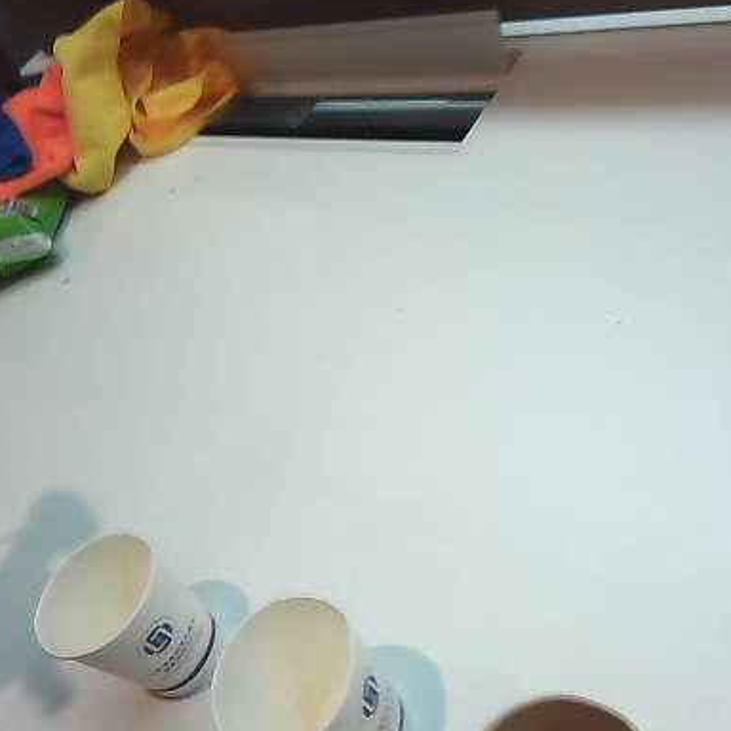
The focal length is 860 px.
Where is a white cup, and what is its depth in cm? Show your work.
Location: (297, 688)
Edge pixels: (220, 661), (402, 710)
Apparent size = sqrt((402 - 220)^2 + (710 - 661)^2) = 188 px
Physical size: about 9.1 cm
Distance from the camera = focal length * physical size / apparent size = 860 * 9.1 / 188 = 41.6 cm
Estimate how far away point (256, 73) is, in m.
0.95
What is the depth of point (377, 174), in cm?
75.8
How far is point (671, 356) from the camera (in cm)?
51.0
